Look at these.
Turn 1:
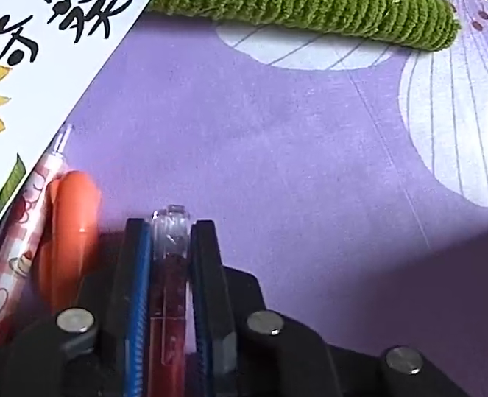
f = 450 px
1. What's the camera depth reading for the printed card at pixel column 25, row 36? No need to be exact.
around 0.12 m
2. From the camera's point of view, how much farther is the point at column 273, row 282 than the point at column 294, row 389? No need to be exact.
around 0.06 m
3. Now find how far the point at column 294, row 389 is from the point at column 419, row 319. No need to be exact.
around 0.08 m
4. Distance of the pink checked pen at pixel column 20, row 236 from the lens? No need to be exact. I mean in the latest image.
around 0.12 m
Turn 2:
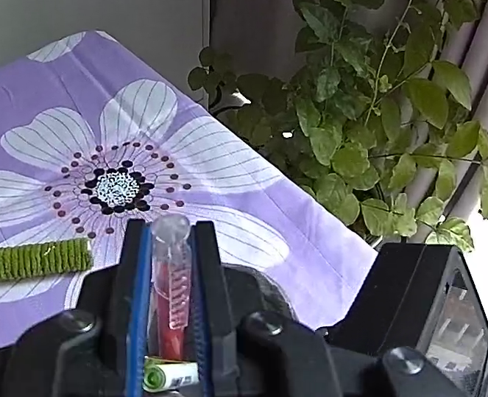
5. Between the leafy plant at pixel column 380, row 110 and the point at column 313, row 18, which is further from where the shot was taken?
the leafy plant at pixel column 380, row 110
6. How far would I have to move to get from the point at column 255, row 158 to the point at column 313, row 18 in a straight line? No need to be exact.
around 0.23 m
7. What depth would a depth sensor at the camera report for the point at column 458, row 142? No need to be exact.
around 0.62 m
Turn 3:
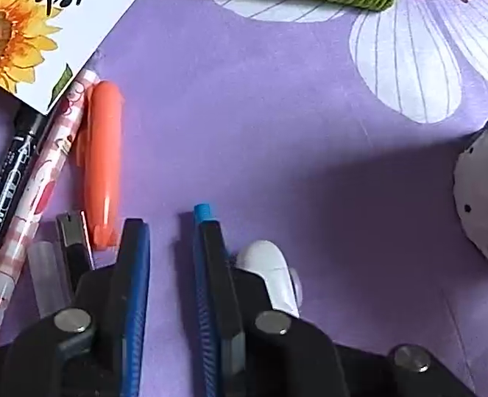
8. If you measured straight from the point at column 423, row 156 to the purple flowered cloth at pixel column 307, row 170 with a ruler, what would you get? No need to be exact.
around 0.06 m
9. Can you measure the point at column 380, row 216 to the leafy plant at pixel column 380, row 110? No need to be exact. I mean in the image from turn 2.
around 0.15 m
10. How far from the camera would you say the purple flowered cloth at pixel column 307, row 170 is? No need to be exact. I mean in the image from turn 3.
around 0.18 m
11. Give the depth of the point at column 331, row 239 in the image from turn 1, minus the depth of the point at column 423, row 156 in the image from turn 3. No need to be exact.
-0.05 m
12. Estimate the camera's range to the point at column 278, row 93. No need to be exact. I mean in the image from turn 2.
around 0.68 m
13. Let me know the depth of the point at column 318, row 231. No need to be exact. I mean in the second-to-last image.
around 0.33 m
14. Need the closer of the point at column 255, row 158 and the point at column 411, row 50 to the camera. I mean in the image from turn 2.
the point at column 255, row 158
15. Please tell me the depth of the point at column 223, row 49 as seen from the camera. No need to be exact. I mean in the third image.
around 0.20 m
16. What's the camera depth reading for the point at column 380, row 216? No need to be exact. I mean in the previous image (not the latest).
around 0.63 m
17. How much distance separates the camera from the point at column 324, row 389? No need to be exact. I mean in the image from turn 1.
around 0.07 m
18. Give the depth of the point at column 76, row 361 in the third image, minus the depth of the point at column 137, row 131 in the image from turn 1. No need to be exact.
-0.07 m
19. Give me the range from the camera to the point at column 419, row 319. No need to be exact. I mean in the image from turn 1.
around 0.14 m
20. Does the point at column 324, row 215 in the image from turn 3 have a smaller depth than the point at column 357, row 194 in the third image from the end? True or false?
false
